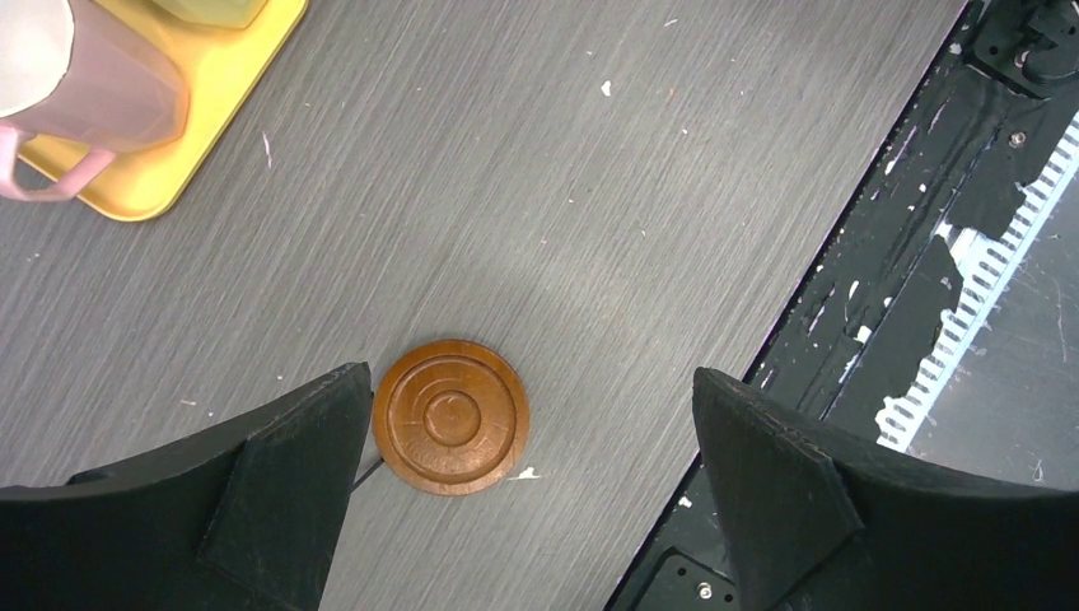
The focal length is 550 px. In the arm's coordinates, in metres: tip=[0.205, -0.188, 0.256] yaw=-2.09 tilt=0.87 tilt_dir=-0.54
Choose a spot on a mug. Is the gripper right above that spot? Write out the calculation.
Mug: pixel (96, 92)
Spot straight below the gripper: (528, 334)
Error right in the picture ≈ -0.229 m
Error up in the picture ≈ 0.134 m
Picture right, in the arm's axes = (cos(yaw), sin(yaw)) = (cos(-2.09), sin(-2.09)) = (-0.496, -0.868)
Picture up, in the arm's axes = (-sin(yaw), cos(yaw)) = (0.868, -0.496)
Move = error right × picture right + error up × picture up = -0.229 × (-0.496, -0.868) + 0.134 × (0.868, -0.496) = (0.230, 0.132) m
New position = tip + move = (0.205, -0.188) + (0.230, 0.132) = (0.435, -0.056) m
Length of the move = √(0.230² + 0.132²) = 0.265 m
Lined up (within 0.02 m)? 0.265 ≥ 0.02, so no
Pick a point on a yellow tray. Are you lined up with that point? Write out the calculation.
Yellow tray: pixel (223, 57)
Spot straight below the gripper: (528, 334)
Error right in the picture ≈ -0.209 m
Error up in the picture ≈ 0.193 m
Picture right, in the arm's axes = (cos(yaw), sin(yaw)) = (cos(-2.09), sin(-2.09)) = (-0.496, -0.868)
Picture up, in the arm's axes = (-sin(yaw), cos(yaw)) = (0.868, -0.496)
Move = error right × picture right + error up × picture up = -0.209 × (-0.496, -0.868) + 0.193 × (0.868, -0.496) = (0.271, 0.086) m
New position = tip + move = (0.205, -0.188) + (0.271, 0.086) = (0.476, -0.102) m
Length of the move = √(0.271² + 0.086²) = 0.284 m
Lined up (within 0.02 m)? 0.284 ≥ 0.02, so no
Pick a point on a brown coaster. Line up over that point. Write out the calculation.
Brown coaster: pixel (451, 401)
Spot straight below the gripper: (528, 334)
Error right in the picture ≈ -0.054 m
Error up in the picture ≈ -0.046 m
Picture right, in the arm's axes = (cos(yaw), sin(yaw)) = (cos(-2.09), sin(-2.09)) = (-0.496, -0.868)
Picture up, in the arm's axes = (-sin(yaw), cos(yaw)) = (0.868, -0.496)
Move = error right × picture right + error up × picture up = -0.054 × (-0.496, -0.868) + (-0.046) × (0.868, -0.496) = (-0.013, 0.070) m
New position = tip + move = (0.205, -0.188) + (-0.013, 0.070) = (0.192, -0.118) m
Length of the move = √((-0.013)² + 0.070²) = 0.071 m
Already lined up (within 0.02 m)? 0.071 ≥ 0.02, so no
